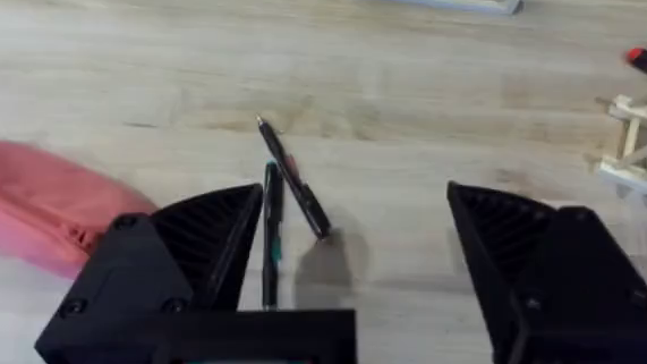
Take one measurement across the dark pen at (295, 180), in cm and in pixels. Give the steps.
Physical span ≈ 13.0 cm
Endpoints: (263, 119), (326, 236)
Apparent span = √((326 − 263)² + (236 − 119)²) = 133 px
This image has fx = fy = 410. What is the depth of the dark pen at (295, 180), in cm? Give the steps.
Depth = focal length × physical span / apparent span = 410 × 13.0 / 133 = 40.1 cm
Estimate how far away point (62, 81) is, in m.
0.43
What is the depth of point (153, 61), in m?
0.44
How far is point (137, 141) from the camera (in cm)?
41.1
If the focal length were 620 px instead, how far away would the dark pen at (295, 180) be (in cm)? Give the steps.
Depth = focal length × physical span / apparent span = 620 × 13.0 / 133 = 60.6 cm
